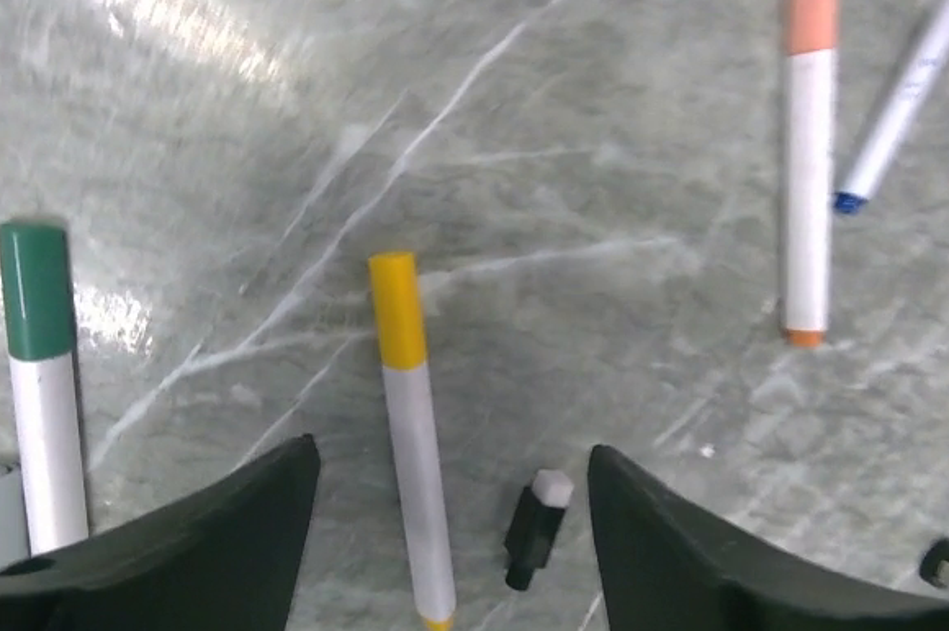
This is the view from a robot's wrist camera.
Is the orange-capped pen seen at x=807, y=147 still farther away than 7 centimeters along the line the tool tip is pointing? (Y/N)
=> Y.
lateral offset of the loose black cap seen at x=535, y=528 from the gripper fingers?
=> 2.4 centimeters to the right, approximately.
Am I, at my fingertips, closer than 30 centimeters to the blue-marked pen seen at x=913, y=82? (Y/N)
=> Y.
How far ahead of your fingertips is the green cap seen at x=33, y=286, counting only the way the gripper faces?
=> The green cap seen at x=33, y=286 is 2.4 centimeters ahead.
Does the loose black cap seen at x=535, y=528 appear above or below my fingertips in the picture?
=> In the picture, the loose black cap seen at x=535, y=528 is below the fingertips.
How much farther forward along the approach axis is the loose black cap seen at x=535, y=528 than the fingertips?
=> 1.3 centimeters or so.
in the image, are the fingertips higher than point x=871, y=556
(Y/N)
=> Y.
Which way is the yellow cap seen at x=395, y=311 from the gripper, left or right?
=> I'd say left.
